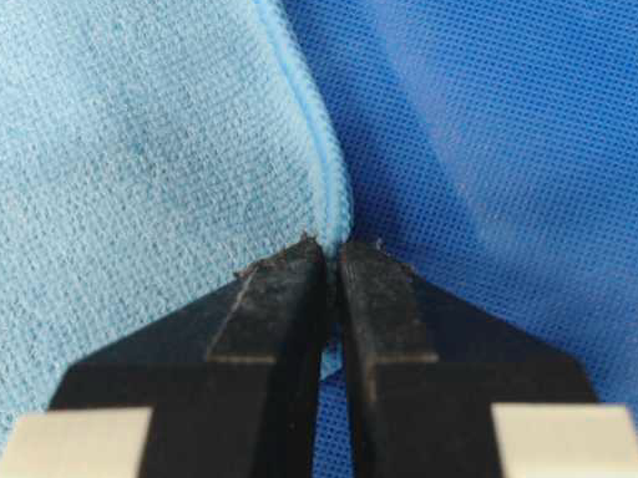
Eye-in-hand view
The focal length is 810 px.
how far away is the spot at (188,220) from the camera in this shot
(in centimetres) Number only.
16.7
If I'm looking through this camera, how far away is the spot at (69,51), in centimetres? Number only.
16.9
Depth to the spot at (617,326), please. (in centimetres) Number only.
15.0
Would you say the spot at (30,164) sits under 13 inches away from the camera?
Yes
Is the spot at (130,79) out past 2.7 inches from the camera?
Yes
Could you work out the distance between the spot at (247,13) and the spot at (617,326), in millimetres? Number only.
97
